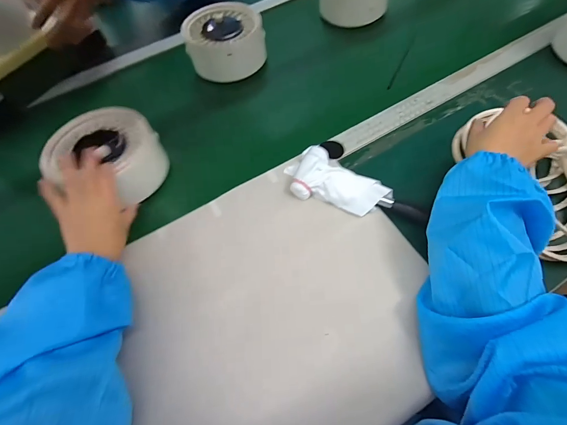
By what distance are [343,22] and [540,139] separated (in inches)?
18.94

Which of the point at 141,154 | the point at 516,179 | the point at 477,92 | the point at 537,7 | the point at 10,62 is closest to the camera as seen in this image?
the point at 516,179

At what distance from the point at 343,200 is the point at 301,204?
0.196 ft

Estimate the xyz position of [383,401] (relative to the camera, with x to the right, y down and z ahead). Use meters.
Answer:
(0.103, 0.194, 0.299)

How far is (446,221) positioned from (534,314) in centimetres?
10.6

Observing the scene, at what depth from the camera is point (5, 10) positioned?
0.562 m

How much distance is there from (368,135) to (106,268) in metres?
0.398

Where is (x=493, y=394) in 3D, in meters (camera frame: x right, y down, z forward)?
(0.174, 0.150, 0.235)

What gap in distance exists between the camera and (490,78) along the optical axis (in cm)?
50.3

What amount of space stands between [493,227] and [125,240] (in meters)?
0.420

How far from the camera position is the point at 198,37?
552mm

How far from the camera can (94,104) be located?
0.614 metres

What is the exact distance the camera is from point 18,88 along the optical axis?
0.581m

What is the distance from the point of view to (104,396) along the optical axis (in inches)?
11.12

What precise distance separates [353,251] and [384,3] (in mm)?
546

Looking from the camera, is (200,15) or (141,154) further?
(200,15)

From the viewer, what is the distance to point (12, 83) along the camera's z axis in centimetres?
57.7

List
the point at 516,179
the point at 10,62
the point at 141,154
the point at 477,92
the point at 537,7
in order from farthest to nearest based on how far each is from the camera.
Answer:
the point at 537,7, the point at 10,62, the point at 477,92, the point at 141,154, the point at 516,179

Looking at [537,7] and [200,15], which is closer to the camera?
[200,15]

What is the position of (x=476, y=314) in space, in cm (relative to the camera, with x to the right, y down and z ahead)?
(18.3, 9.6, 27.0)

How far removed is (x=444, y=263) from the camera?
11.62 inches

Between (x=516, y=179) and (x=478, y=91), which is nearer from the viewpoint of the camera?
(x=516, y=179)

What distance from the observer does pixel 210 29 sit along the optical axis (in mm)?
558
